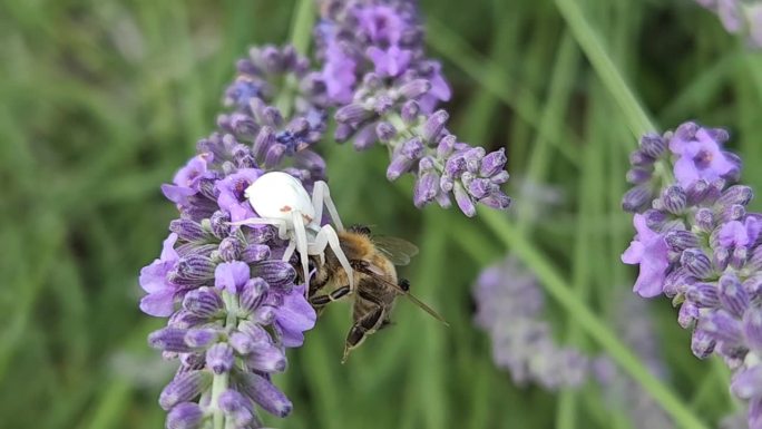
Compare the depth of the surface at <367, 291> and the surface at <178, 247>. Which is farther? Answer in JSON.

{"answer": "surface at <367, 291>"}

How far do you reckon the white crab spider at <298, 217> is from the honeybee at <365, 281>? Use inches. Answer in JSON.

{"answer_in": 0.8}

How far away from the viewer does the white crab spider at <298, 217> sit? Use inches. Answer in JSON.

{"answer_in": 5.1}

How much distance separates the camera from the honeybee at <365, 281>? Use inches. Answer in JSON.

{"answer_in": 5.9}

the surface at <611, 140> or the surface at <348, 122> nearer to camera
Answer in JSON.

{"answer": "surface at <348, 122>"}

